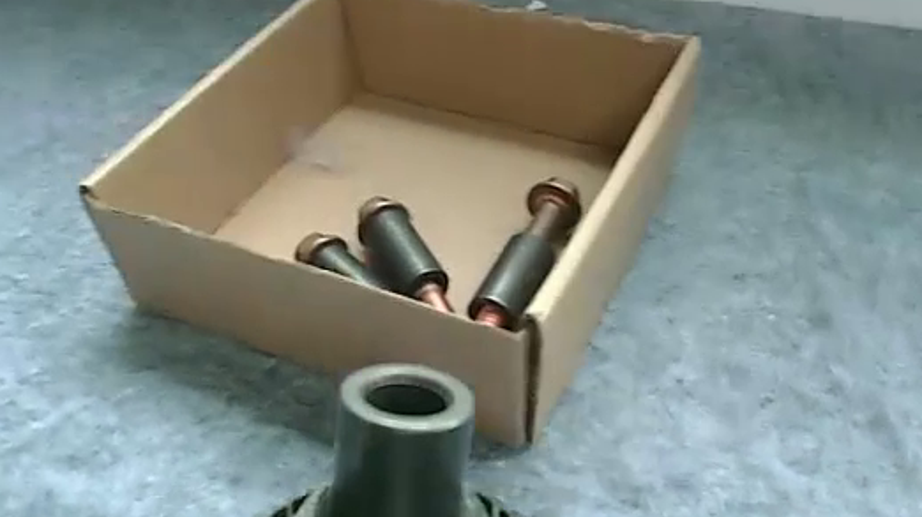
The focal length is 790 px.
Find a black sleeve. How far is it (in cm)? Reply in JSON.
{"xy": [400, 487], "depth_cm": 10.0}
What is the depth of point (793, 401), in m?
0.236
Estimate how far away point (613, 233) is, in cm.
23.6
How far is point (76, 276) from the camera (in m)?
0.291
